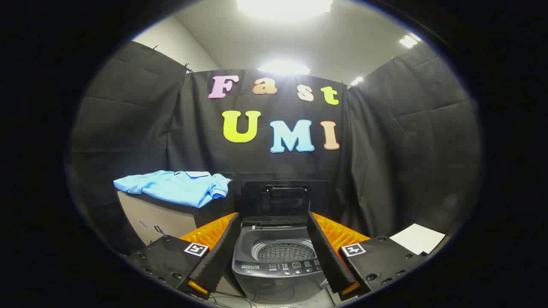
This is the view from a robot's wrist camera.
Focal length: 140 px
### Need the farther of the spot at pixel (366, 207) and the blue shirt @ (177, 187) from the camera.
the spot at pixel (366, 207)

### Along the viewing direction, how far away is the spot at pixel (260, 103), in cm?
roughly 113.1 centimetres

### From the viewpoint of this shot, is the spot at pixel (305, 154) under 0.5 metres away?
no

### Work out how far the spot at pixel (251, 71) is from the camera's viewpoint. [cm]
roughly 114.3 centimetres

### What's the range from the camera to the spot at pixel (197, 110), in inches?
roughly 38.8 inches

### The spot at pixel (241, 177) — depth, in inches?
roughly 41.4 inches

